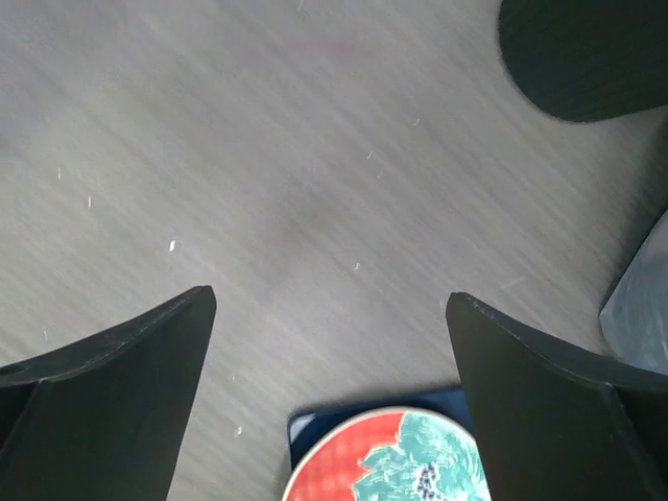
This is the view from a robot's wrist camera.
Quick one: depth of point (55,398)? Tell me briefly.

0.067 m from the camera.

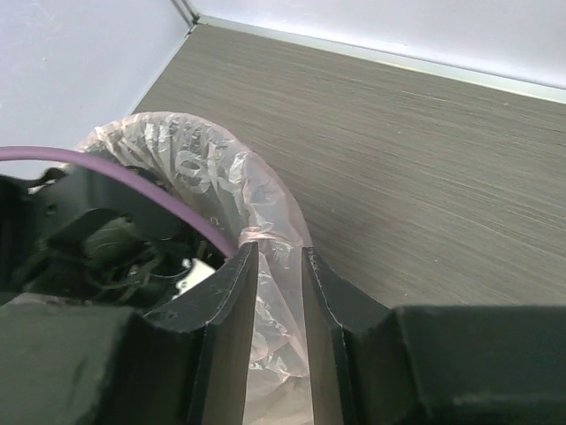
Quick one: depth of point (463,200)? Tell me briefly.

0.450 m from the camera.

